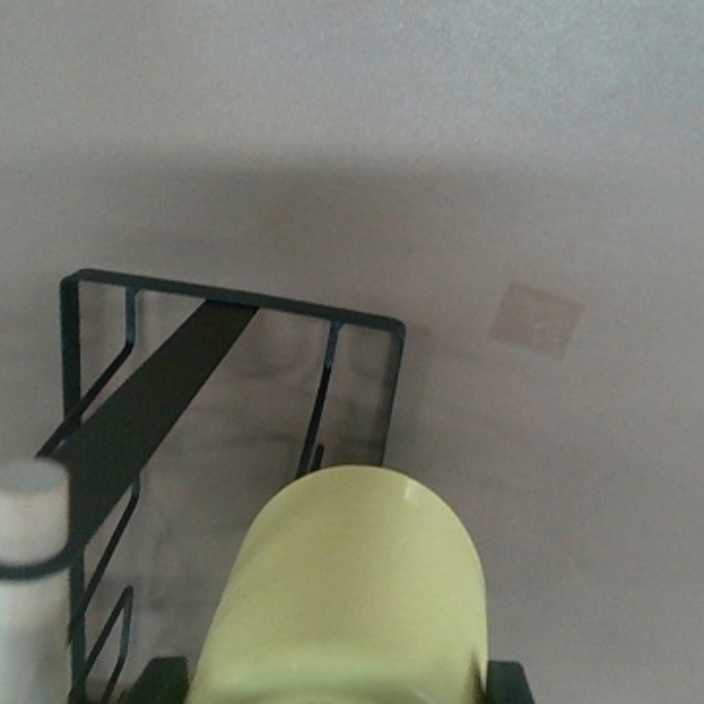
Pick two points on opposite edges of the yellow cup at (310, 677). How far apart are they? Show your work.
Actual span ≈ 5.7 cm
Edge pixels: (193, 677), (485, 677)
Apparent span = 485 − 193 = 292 px
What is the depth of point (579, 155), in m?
0.264
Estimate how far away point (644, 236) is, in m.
0.274
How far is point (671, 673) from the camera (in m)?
0.352
